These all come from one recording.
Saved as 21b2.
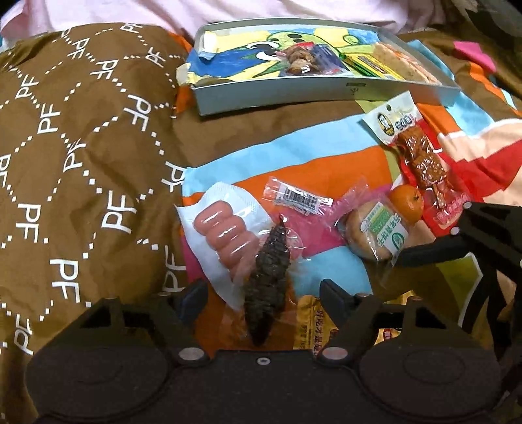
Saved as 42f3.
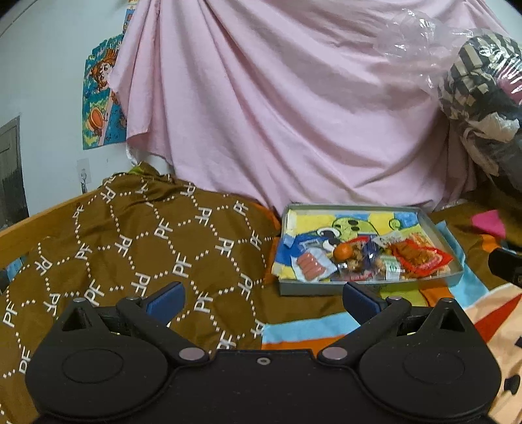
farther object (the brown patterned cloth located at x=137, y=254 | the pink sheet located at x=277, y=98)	The pink sheet.
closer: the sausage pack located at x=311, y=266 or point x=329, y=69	The sausage pack located at x=311, y=266.
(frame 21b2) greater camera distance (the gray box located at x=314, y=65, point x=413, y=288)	The gray box located at x=314, y=65.
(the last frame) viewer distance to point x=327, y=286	37.2 cm.
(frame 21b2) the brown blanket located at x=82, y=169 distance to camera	14.7 cm.
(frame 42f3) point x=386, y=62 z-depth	48.0 cm.
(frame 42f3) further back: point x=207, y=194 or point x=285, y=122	Point x=285, y=122.
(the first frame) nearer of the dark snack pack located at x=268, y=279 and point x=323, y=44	The dark snack pack located at x=268, y=279.
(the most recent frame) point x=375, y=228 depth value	52.5 cm.
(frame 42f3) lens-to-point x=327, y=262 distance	40.6 cm.
